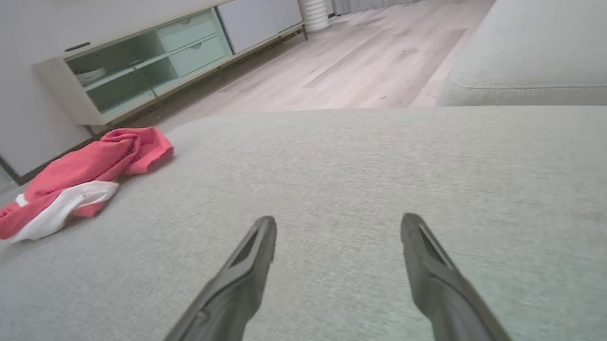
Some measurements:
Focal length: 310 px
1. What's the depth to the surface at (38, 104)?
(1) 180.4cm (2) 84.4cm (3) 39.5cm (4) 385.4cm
(1) 180.4cm
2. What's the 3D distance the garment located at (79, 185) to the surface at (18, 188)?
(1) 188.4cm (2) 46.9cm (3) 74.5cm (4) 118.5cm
(1) 188.4cm
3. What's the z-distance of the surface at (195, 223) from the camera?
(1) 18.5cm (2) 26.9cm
(2) 26.9cm
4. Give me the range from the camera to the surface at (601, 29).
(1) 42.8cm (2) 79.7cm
(1) 42.8cm
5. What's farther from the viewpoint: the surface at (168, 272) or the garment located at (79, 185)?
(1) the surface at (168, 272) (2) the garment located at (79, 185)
(2) the garment located at (79, 185)
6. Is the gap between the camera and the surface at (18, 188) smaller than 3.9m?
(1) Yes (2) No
(1) Yes
